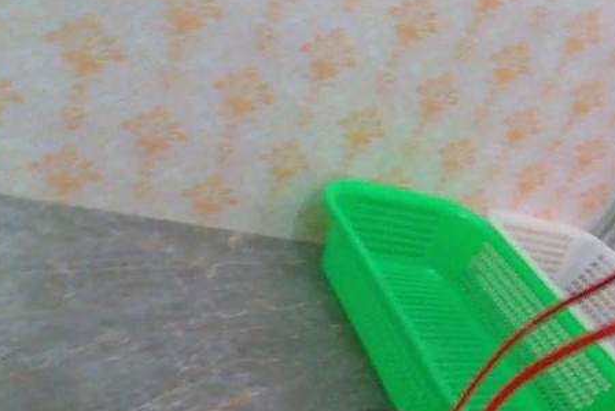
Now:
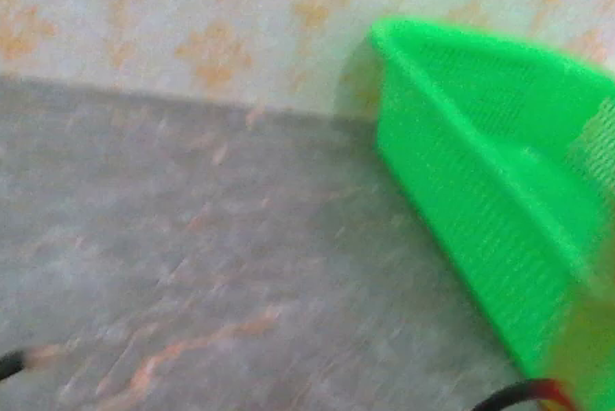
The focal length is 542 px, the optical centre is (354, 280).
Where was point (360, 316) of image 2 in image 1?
[307, 398]
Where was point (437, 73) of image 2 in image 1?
[368, 217]
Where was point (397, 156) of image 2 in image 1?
[337, 280]
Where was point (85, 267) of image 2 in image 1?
[131, 359]
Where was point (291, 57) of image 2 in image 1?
[265, 199]
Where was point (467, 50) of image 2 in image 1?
[391, 202]
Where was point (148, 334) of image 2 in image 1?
[175, 407]
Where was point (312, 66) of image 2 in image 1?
[279, 206]
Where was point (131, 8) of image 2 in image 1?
[156, 166]
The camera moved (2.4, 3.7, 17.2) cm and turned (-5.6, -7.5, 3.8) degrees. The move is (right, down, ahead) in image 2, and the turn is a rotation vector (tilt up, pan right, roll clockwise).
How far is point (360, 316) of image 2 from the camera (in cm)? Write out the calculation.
In image 1: (307, 398)
Lens distortion: small
Corrected for the turn = (307, 398) rotated by (5.6, 7.5, -3.8) degrees = (384, 344)
Shift in y = 344 - 316 = 28 px
Pixels from centre = 344 - 280 = 64 px
Depth = (focal length * move down - pixels from centre * move ahead) / shift = (542 * 3.7 - 64 * 17.2) / 28 = (2005.4 - 1100.8) / 28 = 904.6 / 28 = 32.3 cm
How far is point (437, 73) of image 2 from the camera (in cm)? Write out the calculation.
In image 1: (368, 217)
Lens distortion: small
Corrected for the turn = (368, 217) rotated by (5.6, 7.5, -3.8) degrees = (434, 158)
Shift in y = 158 - 73 = 85 px
Pixels from centre = 158 - 280 = -122 px
Depth = (focal length * move down - pixels from centre * move ahead) / shift = (542 * 3.7 - (-122) * 17.2) / 85 = (2005.4 - (-2098.4)) / 85 = 4103.8 / 85 = 48.3 cm
